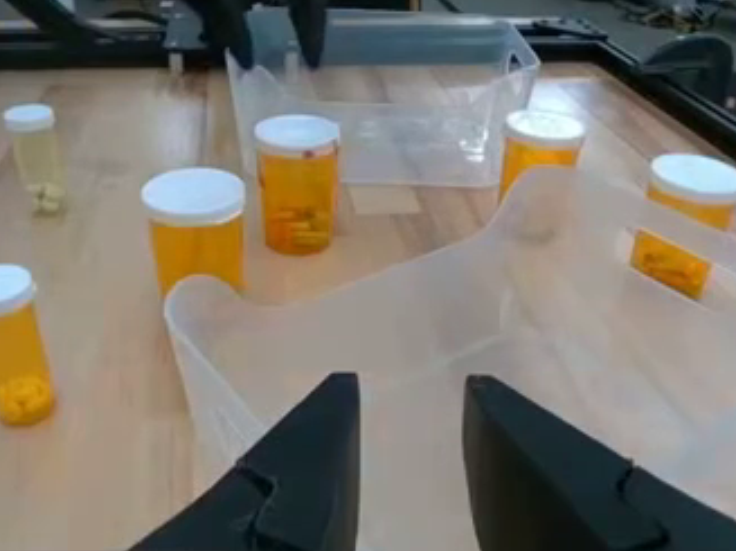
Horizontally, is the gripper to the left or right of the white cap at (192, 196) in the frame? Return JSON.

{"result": "right"}

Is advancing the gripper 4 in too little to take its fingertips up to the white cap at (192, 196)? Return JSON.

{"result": true}

